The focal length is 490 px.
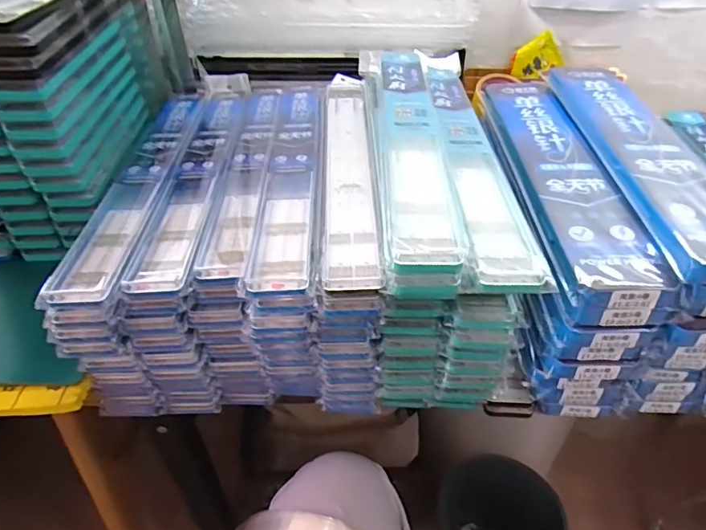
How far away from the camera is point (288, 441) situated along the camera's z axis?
39.49 inches

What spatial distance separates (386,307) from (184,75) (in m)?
0.581

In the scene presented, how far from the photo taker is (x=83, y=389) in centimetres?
50.3

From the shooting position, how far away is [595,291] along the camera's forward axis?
404 mm

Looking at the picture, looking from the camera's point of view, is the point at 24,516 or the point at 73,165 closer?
the point at 73,165

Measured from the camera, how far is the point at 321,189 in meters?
0.548

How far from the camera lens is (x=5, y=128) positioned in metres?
0.555

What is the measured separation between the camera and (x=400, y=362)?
1.615ft

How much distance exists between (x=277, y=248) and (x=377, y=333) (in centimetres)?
12.6

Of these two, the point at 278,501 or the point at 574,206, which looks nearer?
the point at 574,206

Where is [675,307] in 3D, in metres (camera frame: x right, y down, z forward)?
(0.274, 0.036, 0.414)

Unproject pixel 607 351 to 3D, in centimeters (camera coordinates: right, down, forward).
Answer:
(23.5, 8.0, 44.8)

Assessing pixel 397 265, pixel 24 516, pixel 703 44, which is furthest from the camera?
pixel 24 516

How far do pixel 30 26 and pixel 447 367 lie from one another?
53.5cm

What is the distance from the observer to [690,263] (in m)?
0.396

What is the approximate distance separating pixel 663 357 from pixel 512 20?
66.6 cm

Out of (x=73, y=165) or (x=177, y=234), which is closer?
(x=177, y=234)

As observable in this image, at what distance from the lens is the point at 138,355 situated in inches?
19.66

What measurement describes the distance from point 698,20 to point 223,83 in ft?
2.693

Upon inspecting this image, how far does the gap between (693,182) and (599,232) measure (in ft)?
0.393

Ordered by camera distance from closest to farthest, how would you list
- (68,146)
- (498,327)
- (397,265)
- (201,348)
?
(397,265) → (498,327) → (201,348) → (68,146)

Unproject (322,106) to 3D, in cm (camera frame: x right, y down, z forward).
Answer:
(-4.4, -22.6, 71.7)

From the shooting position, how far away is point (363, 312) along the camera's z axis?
44.8 cm
